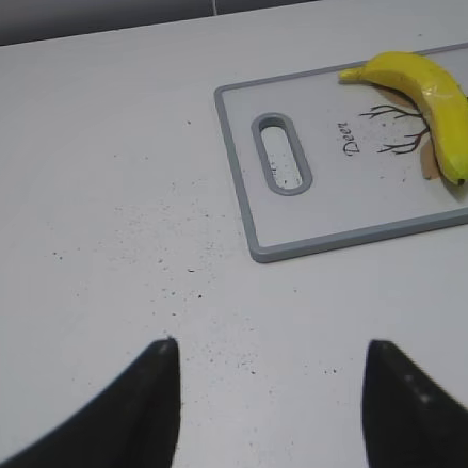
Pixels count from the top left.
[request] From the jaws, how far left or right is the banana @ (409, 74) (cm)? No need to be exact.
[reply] Right 13 cm.
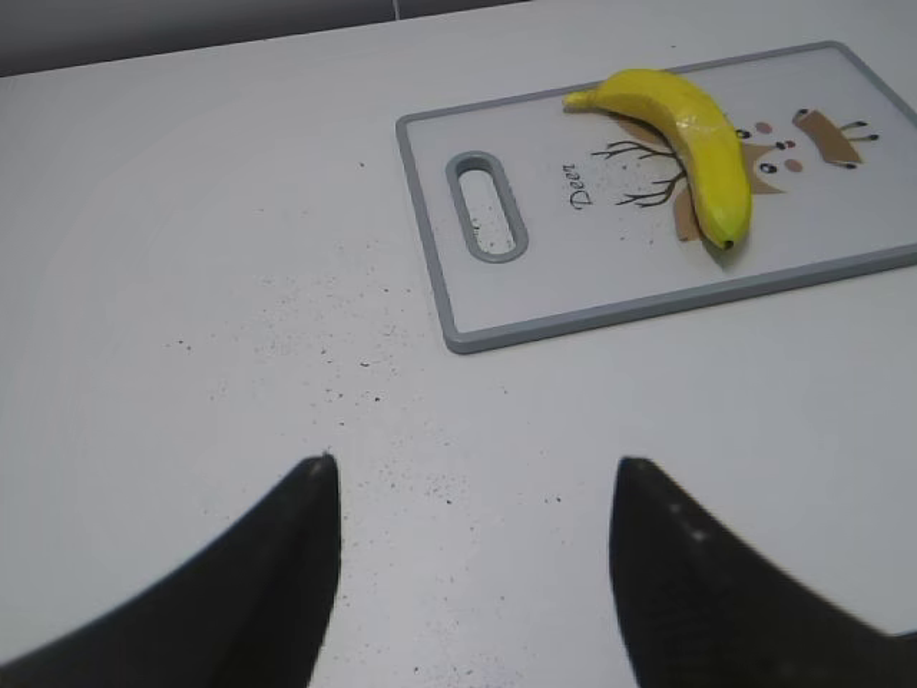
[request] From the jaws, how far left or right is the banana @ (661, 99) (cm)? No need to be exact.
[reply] Right 13 cm.
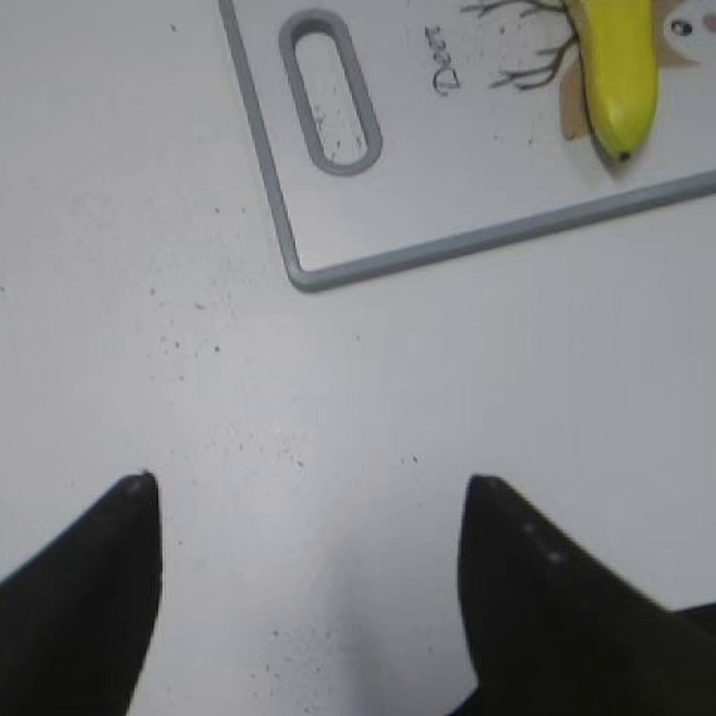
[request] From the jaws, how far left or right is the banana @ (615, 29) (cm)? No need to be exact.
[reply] Right 15 cm.
